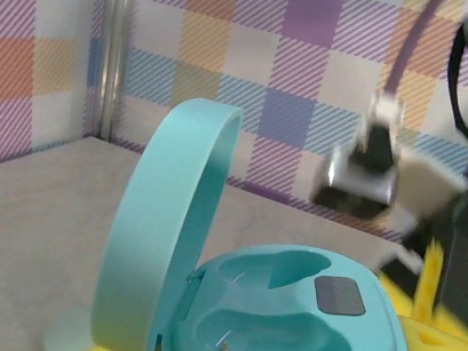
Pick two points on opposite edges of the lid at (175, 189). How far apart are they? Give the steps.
Physical span ≈ 4.1 cm
Endpoints: (113, 349), (210, 100)
Span in the image = √((210 − 113)² + (349 − 100)²) = 267 px
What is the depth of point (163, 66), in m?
0.815
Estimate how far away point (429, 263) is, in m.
0.202
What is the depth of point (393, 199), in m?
0.238
